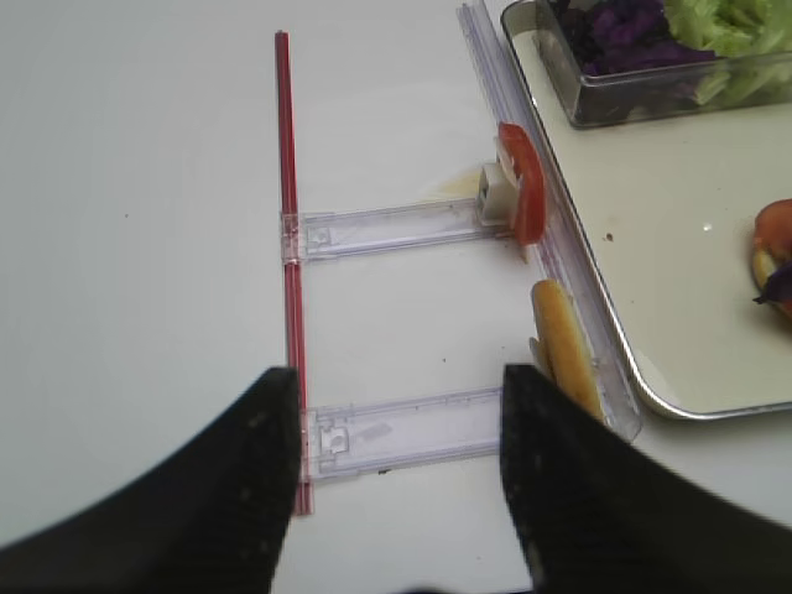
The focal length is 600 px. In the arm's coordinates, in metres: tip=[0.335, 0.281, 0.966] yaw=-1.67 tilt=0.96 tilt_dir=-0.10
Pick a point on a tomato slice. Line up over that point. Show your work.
Tomato slice: at (529, 222)
Going straight down, the gripper lands at: (401, 567)
Error right in the image ~ 0.079 m
Error up in the image ~ 0.181 m
Image right, in the arm's axes = (cos(yaw), sin(yaw)) = (cos(-1.67), sin(-1.67)) = (-0.099, -0.995)
Image up, in the arm's axes = (-sin(yaw), cos(yaw)) = (0.995, -0.099)
Move = error right * image right + error up * image up = 0.079 * (-0.099, -0.995) + 0.181 * (0.995, -0.099) = (0.172, -0.097) m
Goal = tip + move = (0.335, 0.281) + (0.172, -0.097) = (0.507, 0.184) m
Length of the move = sqrt(0.172**2 + (-0.097)**2) = 0.197 m
Already lined up (within 0.02 m)? 0.197 >= 0.02, so no
